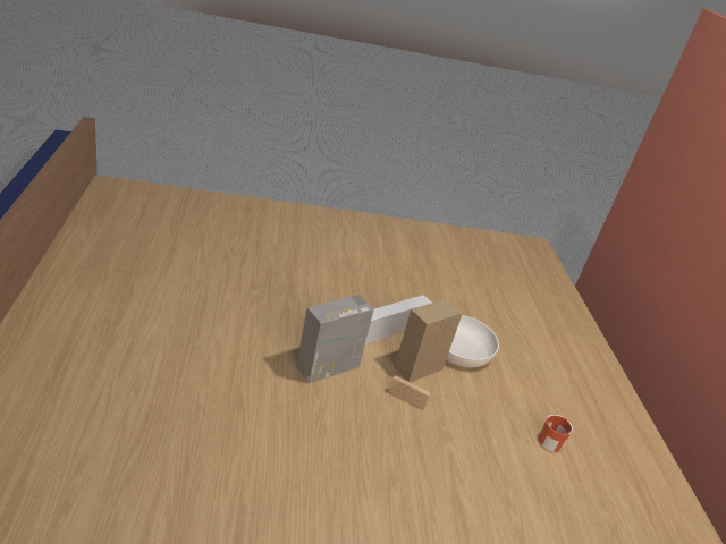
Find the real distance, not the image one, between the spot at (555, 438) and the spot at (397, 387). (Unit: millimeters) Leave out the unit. 218
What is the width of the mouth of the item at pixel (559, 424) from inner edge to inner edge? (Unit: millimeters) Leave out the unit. 33
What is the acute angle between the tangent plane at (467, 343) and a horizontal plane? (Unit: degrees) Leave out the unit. 0
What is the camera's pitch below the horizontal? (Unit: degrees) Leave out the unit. 33
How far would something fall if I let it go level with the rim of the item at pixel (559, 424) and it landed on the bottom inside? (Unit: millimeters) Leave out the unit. 30
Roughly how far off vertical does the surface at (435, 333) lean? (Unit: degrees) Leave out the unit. 0
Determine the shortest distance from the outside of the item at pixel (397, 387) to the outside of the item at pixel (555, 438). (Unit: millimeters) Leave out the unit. 158
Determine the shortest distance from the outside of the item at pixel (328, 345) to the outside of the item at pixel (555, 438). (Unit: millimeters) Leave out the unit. 264
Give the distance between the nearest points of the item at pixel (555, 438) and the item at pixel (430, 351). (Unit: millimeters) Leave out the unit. 163
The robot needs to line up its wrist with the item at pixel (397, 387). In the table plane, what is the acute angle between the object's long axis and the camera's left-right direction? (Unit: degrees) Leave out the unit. 27
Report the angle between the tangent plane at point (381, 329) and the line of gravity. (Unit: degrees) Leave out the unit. 0
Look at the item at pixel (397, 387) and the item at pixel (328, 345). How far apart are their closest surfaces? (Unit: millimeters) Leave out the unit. 58
